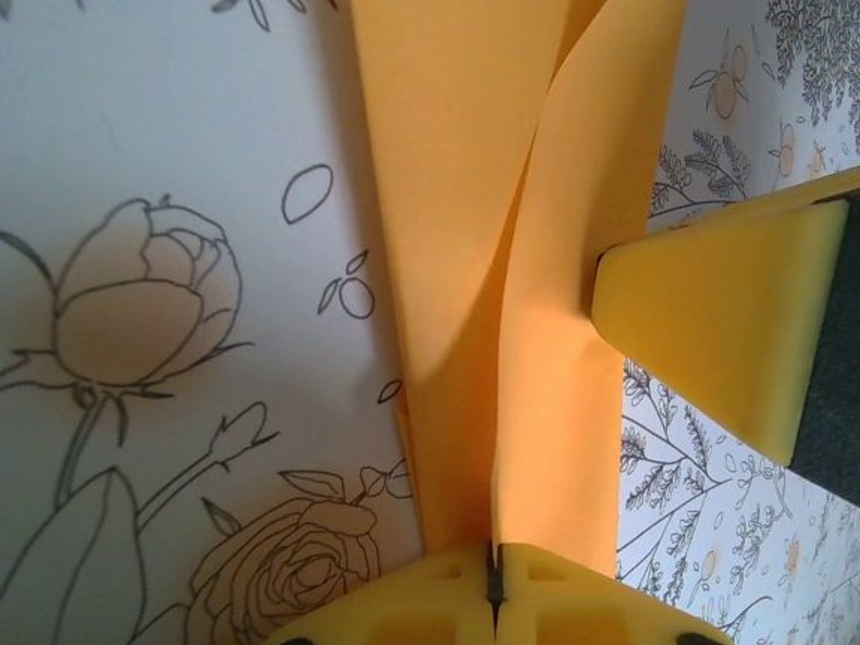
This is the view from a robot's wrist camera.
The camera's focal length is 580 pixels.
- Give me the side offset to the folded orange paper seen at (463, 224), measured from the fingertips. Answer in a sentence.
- The horizontal offset in the image from the tool tip to the folded orange paper seen at (463, 224) is 0.2 inches to the left.
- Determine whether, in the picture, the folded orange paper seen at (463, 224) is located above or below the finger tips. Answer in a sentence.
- The folded orange paper seen at (463, 224) appears above the finger tips in the picture.
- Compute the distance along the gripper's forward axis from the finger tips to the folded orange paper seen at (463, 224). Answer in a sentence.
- Along where the gripper points, the separation between its tips and the folded orange paper seen at (463, 224) is 0.5 inches.
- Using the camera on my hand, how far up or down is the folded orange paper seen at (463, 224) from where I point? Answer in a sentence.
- Seen from the wrist camera, the folded orange paper seen at (463, 224) sits off the gripper axis vertically, at 2.1 inches up.
